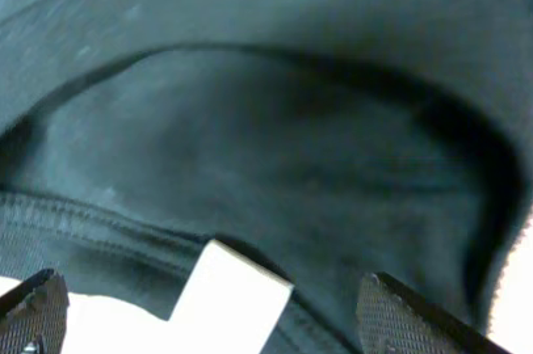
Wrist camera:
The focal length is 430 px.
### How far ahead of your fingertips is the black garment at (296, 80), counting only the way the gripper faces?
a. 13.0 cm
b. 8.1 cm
b

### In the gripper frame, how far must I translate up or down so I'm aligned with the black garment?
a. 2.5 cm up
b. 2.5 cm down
a

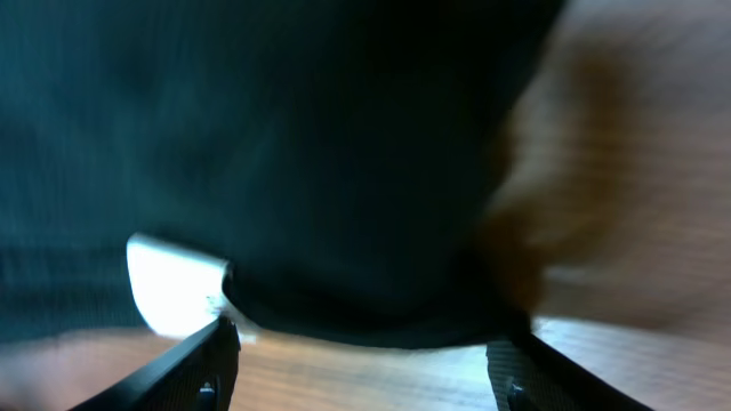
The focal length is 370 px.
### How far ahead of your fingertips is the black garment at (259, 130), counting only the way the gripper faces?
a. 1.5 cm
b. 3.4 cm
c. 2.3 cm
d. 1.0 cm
b

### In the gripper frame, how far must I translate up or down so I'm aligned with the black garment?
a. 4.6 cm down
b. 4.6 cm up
b

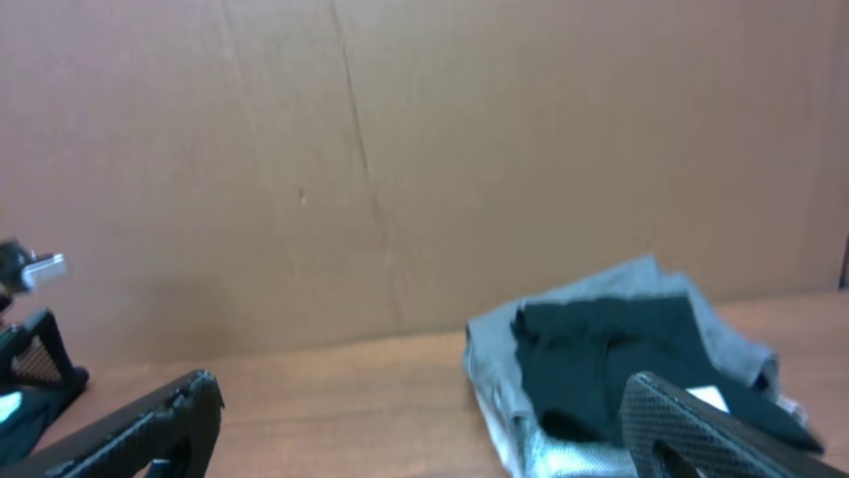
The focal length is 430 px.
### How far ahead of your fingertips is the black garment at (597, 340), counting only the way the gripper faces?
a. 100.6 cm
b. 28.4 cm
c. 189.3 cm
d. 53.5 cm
b

